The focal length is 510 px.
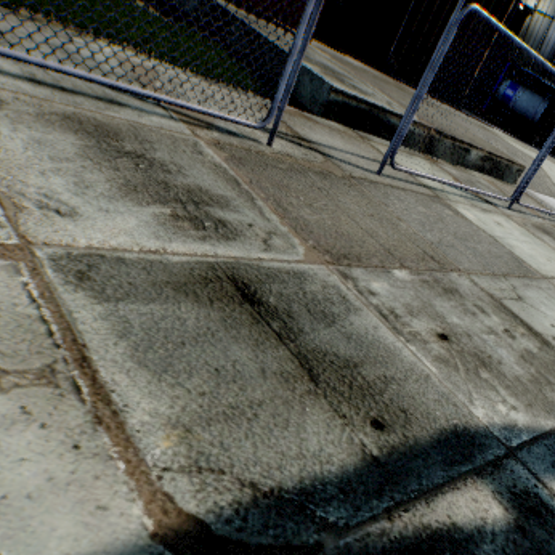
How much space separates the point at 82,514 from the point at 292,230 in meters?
2.93

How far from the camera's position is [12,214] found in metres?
2.88

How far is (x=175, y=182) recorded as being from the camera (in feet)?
13.4

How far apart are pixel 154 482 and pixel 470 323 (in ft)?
9.95

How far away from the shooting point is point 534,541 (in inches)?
80.8

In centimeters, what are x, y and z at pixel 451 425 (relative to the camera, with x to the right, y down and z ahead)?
(96, 81, 263)

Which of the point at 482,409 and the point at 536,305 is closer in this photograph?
the point at 482,409

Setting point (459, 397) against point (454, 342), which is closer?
point (459, 397)

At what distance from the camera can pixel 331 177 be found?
237 inches

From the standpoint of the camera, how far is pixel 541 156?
8.96 meters

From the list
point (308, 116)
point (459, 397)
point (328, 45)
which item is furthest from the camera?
point (328, 45)

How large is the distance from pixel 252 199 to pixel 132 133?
107cm

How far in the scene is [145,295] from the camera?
2.67 meters

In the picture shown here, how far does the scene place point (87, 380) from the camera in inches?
80.5

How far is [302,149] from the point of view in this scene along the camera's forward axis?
21.4ft

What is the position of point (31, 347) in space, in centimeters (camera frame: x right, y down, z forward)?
(-91, 28, 211)

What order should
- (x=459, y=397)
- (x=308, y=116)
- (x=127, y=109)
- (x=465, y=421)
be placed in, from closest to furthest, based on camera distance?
(x=465, y=421) < (x=459, y=397) < (x=127, y=109) < (x=308, y=116)

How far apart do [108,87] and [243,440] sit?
381 cm

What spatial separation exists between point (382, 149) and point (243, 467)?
7750 millimetres

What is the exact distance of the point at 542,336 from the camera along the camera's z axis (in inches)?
174

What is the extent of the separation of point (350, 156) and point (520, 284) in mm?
3022

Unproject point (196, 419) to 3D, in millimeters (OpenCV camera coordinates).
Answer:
(-313, 571, 2049)

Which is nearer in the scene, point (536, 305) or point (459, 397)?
point (459, 397)
